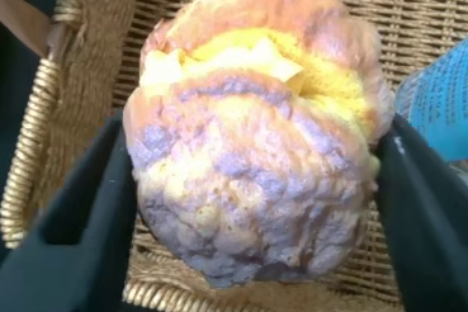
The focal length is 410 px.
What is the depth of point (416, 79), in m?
0.185
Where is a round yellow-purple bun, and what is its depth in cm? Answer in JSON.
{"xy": [256, 126], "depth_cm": 8.2}
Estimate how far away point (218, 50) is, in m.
0.091
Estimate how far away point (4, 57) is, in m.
0.246
